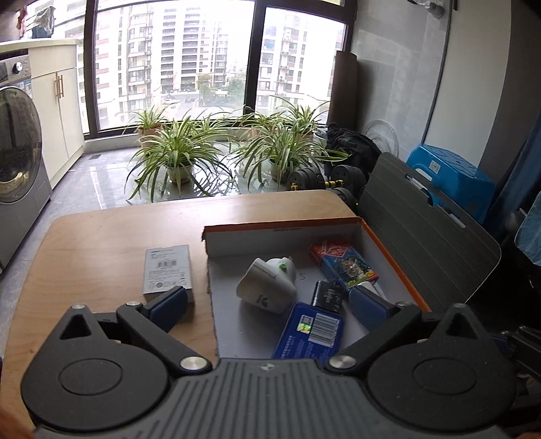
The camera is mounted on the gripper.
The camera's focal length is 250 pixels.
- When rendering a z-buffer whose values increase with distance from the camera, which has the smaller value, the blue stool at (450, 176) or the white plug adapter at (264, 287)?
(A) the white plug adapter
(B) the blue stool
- A
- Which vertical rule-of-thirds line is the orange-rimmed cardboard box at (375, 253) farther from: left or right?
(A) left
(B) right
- A
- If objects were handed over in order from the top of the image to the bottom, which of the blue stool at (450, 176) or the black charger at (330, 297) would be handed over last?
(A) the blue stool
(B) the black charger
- B
